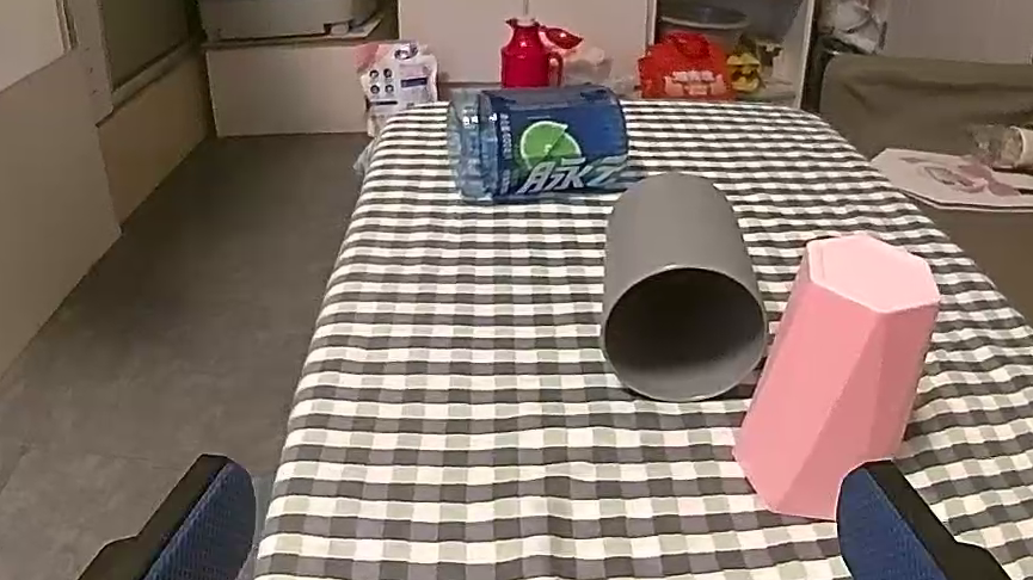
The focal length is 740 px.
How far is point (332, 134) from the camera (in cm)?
197.9
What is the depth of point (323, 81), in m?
1.931
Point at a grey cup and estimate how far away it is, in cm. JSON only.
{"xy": [687, 333], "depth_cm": 35.1}
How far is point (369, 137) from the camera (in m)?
1.967
